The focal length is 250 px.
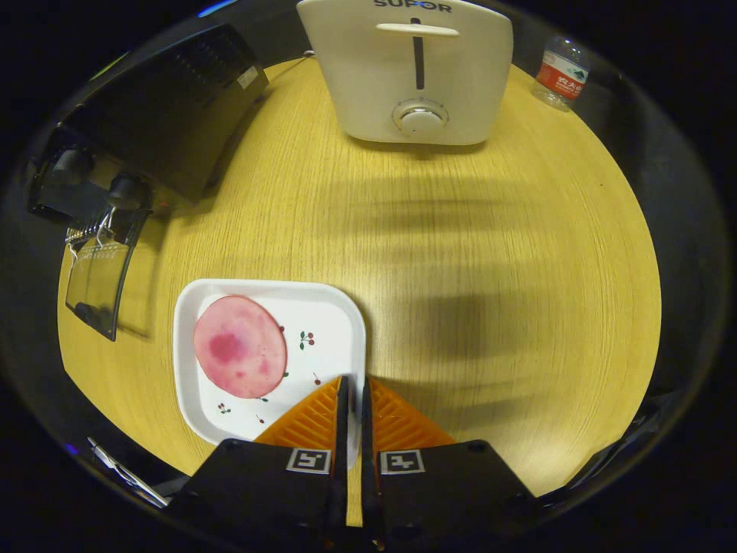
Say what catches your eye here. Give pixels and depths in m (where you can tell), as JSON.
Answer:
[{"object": "toaster oven", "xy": [151, 123]}, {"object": "table", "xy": [477, 253], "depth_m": 0.154}, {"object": "square white plate", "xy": [335, 322], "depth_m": 0.157}, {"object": "flat round slice", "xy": [239, 345], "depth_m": 0.156}, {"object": "small clear bottle", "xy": [560, 74]}, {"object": "cream plastic toaster", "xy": [412, 69]}]

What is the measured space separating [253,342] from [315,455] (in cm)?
11.5

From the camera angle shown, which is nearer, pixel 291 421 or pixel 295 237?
pixel 291 421

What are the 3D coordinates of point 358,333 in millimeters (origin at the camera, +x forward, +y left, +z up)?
(145, 6, -39)

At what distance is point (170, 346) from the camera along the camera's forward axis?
0.17 m

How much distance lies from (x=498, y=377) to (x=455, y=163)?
0.610 ft

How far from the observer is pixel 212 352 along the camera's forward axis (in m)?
0.16

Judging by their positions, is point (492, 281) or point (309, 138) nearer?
point (492, 281)

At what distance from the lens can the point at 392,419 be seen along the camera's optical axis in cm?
9.7

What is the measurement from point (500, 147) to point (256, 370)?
29.5cm

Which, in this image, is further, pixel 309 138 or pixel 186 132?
pixel 309 138

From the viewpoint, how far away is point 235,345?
0.511 feet

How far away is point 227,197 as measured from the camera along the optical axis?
0.20 metres

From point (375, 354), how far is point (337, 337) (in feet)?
0.09

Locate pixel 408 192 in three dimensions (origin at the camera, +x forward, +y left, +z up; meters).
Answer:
(0.172, -0.030, 0.071)

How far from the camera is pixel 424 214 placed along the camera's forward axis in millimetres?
166

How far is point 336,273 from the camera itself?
165 mm

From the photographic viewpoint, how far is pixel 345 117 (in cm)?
15.4
